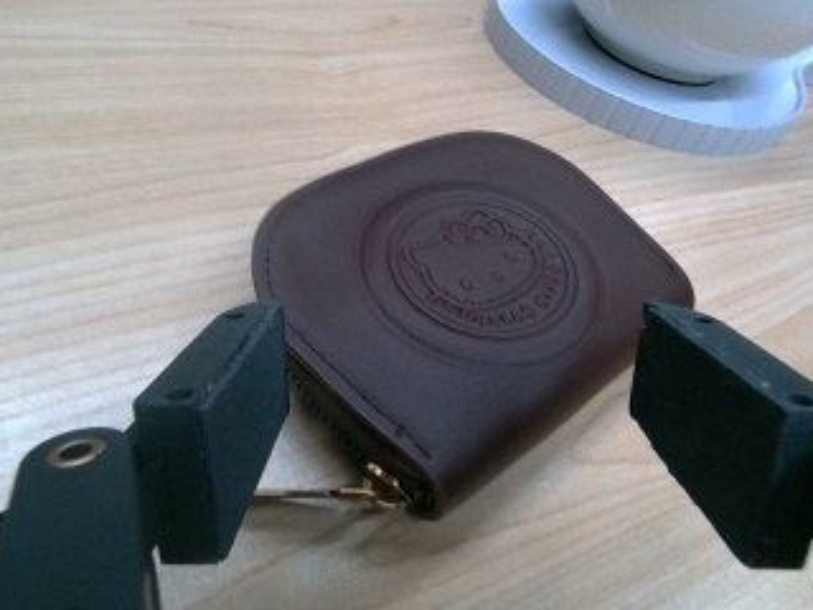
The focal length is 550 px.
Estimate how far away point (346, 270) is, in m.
0.132
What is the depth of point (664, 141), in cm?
24.4
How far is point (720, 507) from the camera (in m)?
0.078
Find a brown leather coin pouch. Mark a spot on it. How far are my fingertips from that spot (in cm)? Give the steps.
Where the fingertips would meet: pixel (456, 342), depth ≈ 11.4 cm
Brown leather coin pouch: pixel (458, 270), depth ≈ 13.9 cm
Ahead = object depth - fingertip depth = 13.9 - 11.4 = 2.5 cm
Right of the fingertips ≈ 0.3 cm
Down from the fingertips ≈ -1.6 cm
Total distance = √(ahead² + right² + down²) = √(2.5² + 0.3² + (-1.6)²) = 3.0 cm
